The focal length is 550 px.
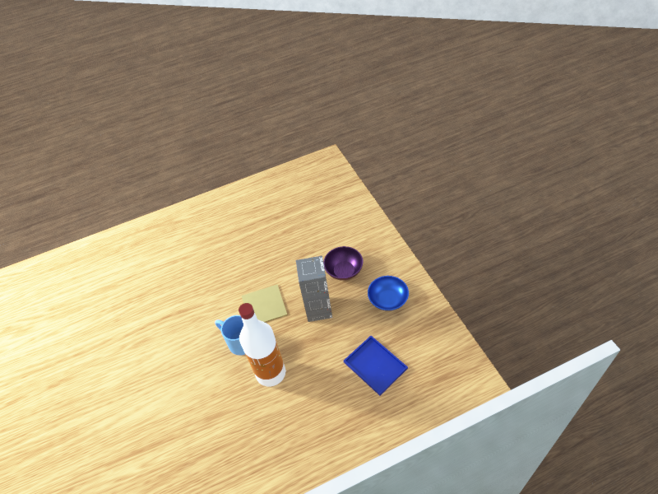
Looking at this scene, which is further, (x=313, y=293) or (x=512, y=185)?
(x=512, y=185)

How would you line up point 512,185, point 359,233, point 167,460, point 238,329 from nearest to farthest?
1. point 167,460
2. point 238,329
3. point 359,233
4. point 512,185

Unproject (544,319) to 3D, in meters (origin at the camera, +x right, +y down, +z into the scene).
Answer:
(0.873, 0.291, 2.206)

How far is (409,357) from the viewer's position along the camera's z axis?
4.460ft

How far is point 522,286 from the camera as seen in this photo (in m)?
2.308

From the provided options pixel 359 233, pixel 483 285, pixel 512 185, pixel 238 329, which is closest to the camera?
pixel 238 329

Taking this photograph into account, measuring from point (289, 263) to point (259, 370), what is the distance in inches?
15.27

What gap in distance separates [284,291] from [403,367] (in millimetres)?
392

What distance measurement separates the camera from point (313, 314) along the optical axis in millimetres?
1424

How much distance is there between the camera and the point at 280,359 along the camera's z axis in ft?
4.284

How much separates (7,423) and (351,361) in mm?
862

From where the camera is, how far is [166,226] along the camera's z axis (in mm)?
1705

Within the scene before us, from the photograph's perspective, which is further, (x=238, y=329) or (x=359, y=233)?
(x=359, y=233)

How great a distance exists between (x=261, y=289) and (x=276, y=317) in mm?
104

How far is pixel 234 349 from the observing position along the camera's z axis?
1383mm

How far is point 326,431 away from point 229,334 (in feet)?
1.178

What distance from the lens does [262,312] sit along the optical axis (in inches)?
58.01

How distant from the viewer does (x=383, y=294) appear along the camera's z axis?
1476 mm

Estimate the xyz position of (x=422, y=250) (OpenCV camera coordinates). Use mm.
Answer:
(423, 17, 2473)

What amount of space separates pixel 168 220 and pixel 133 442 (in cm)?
69.8

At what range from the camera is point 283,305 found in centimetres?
148.1

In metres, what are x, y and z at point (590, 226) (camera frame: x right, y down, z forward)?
(1.183, -0.095, 2.474)

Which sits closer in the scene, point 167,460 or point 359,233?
point 167,460
